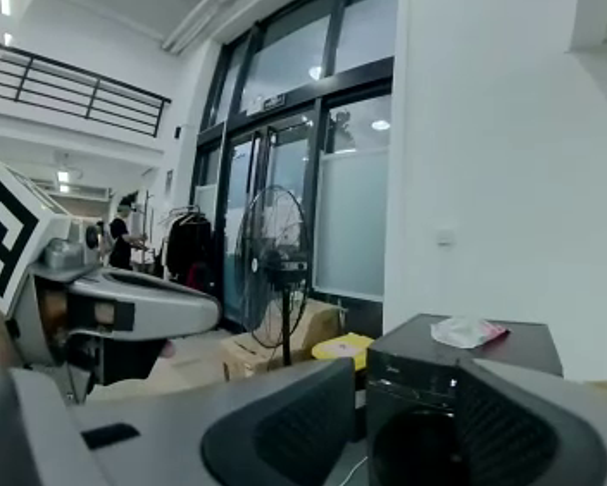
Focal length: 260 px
Can you tell how far the spot at [533, 302] is from the camera? Report lengths in centimetres.
~93 centimetres.
What's the z-distance of the spot at [330, 190] from the camera? Report lengths in centimetres.
~234 centimetres.
How far is the spot at [319, 126] from me, looking through this camera? Report lengths in centimetres.
~242 centimetres.
what depth is the spot at [295, 452] at
Report lengths in centimetres.
~7 centimetres.
The spot at [275, 149] is how far from the camera? Report lengths in centimetres.
~298 centimetres.
Looking at this photo, what's the depth of the spot at [281, 12]? Report lengths in centimetres.
~339 centimetres.
How far does the camera sit from the spot at [426, 352]? Report lengths in centimetres.
~70 centimetres.
